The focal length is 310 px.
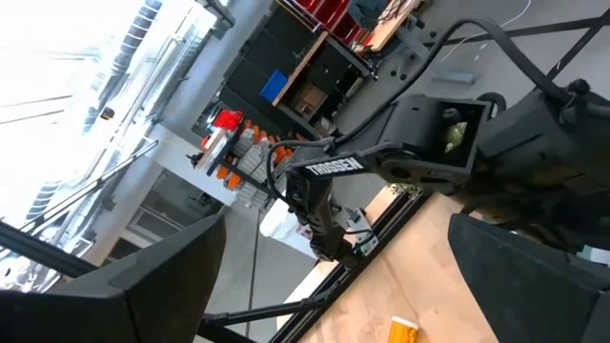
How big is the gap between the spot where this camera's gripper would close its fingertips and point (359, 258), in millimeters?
685

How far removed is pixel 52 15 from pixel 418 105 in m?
3.710

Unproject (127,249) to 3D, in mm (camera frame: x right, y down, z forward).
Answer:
(-2877, 1219, 4915)

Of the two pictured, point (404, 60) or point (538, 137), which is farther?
point (404, 60)

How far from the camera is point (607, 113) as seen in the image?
0.188 meters

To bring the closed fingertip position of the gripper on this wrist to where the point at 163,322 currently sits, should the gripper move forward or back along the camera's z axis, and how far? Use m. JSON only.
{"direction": "back", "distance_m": 0.039}

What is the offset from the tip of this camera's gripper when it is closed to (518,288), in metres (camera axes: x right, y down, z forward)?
(0.042, 0.010, -0.034)

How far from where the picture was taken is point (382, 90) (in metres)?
3.785

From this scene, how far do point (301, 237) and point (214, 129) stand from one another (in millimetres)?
1268

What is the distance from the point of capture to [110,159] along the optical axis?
4580 millimetres

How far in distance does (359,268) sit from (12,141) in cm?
401.0

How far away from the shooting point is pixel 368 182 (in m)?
2.768

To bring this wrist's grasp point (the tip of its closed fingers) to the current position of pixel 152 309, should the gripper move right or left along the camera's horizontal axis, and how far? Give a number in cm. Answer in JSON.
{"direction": "left", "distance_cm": 4.4}

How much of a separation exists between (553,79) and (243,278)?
11.778ft

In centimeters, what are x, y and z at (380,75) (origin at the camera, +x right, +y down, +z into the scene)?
(101.4, -132.5, 415.8)

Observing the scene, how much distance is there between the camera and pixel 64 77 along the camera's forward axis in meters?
3.352

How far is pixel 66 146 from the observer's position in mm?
3801

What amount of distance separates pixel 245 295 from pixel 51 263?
10.127 feet

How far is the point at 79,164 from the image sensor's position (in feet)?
13.614

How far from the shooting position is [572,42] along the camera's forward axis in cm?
176.6

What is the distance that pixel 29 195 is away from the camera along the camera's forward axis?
3666mm

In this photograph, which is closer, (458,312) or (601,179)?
(601,179)

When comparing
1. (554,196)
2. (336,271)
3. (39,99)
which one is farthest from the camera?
(39,99)

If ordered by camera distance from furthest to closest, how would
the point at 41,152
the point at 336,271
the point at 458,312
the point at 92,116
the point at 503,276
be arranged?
the point at 92,116, the point at 41,152, the point at 336,271, the point at 458,312, the point at 503,276

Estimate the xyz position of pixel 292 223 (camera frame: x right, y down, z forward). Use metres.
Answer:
(-0.109, 0.395, 2.437)

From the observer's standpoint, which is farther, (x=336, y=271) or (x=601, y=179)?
(x=336, y=271)

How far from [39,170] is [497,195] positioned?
4.742 metres
